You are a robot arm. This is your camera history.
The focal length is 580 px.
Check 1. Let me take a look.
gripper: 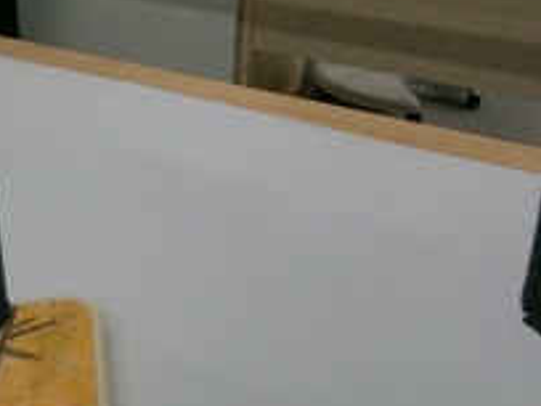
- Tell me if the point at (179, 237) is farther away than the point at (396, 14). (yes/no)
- No.
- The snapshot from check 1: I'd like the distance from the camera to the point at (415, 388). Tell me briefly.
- Its depth is about 0.240 meters.
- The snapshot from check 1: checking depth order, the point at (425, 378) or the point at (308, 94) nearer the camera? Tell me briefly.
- The point at (425, 378) is in front.
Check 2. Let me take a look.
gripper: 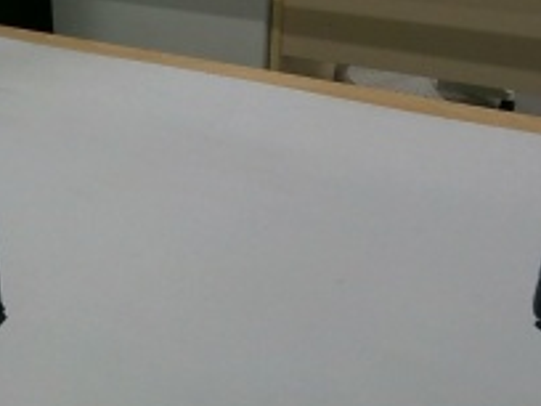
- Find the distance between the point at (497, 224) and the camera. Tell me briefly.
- Maybe 0.311 meters.
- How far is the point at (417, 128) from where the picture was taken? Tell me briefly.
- About 0.418 meters.
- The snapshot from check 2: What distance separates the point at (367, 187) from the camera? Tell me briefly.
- Around 0.339 meters.
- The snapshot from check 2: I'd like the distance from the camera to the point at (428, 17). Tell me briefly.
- 1.424 meters from the camera.
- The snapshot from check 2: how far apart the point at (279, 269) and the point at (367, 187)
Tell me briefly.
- roughly 0.097 meters
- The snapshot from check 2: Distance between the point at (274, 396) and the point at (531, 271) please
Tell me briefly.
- Around 0.142 meters, point to point.
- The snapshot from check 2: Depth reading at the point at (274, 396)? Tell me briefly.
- I'd say 0.204 meters.
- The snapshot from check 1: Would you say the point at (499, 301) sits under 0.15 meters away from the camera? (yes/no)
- No.
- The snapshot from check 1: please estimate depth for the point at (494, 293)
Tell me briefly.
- 0.296 meters or so.
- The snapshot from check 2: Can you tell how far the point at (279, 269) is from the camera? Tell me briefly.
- 0.267 meters or so.
